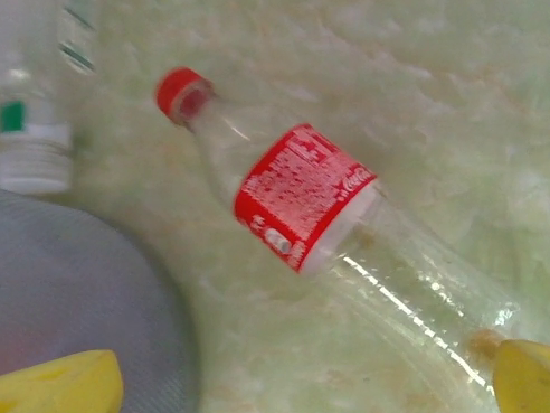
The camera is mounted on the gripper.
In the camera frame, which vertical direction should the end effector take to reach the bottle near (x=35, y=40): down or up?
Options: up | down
up
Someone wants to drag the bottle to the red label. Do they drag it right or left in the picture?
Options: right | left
right
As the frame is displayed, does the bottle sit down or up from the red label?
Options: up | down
up
